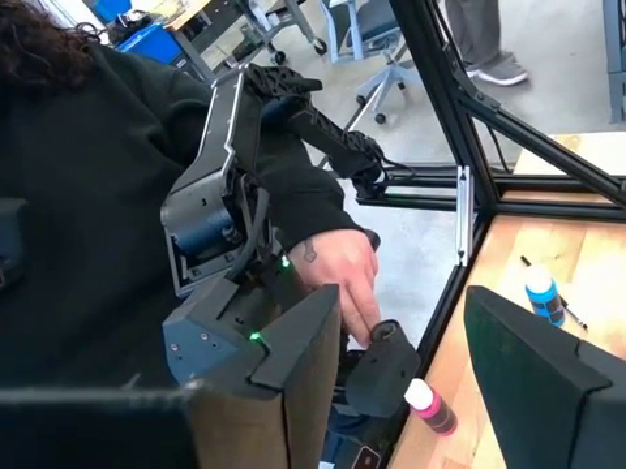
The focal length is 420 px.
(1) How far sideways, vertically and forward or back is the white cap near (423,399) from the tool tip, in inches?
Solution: right 1.9, down 10.7, forward 10.3
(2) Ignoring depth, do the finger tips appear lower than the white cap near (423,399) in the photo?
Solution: no
